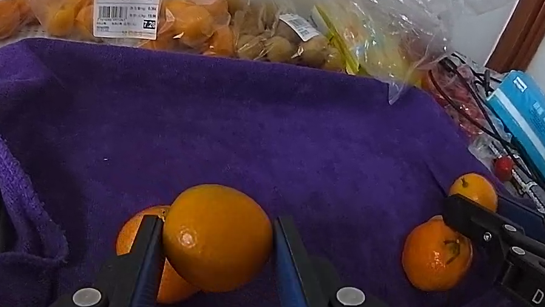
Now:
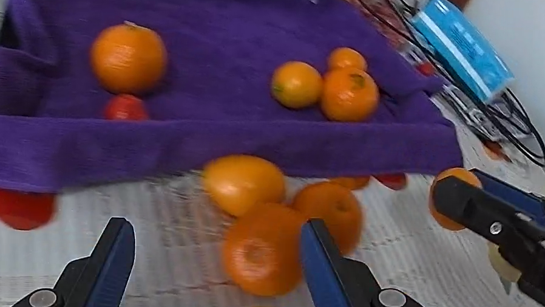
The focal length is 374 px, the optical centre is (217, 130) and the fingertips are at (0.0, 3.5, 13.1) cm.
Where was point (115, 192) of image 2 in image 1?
out of view
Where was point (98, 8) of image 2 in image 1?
[123, 135]
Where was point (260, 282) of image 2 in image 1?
out of view
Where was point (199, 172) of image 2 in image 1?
out of view
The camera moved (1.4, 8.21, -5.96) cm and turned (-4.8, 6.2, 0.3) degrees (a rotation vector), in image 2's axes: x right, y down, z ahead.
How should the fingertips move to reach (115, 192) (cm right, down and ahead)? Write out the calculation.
Match in image 1: out of view, so can't triangulate
Estimated depth ≈ 17.7 cm
Right of the camera ≈ -5.0 cm
Down from the camera ≈ 3.0 cm
Offset = (right, down, depth) − fingertips = (-5.0, 3.0, 17.7) − (0.0, 3.5, 13.1) = (-5.0, -0.5, 4.6) cm
Would the fingertips close on that exact spot? no
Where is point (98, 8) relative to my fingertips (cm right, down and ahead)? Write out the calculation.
Match in image 1: (123, 135)
Lens distortion: too large to triangulate
Estimated depth ≈ 27.6 cm
Right of the camera ≈ -9.5 cm
Down from the camera ≈ -9.8 cm
Offset = (right, down, depth) − fingertips = (-9.5, -9.8, 27.6) − (0.0, 3.5, 13.1) = (-9.5, -13.3, 14.5) cm
Would the fingertips close on that exact spot? no
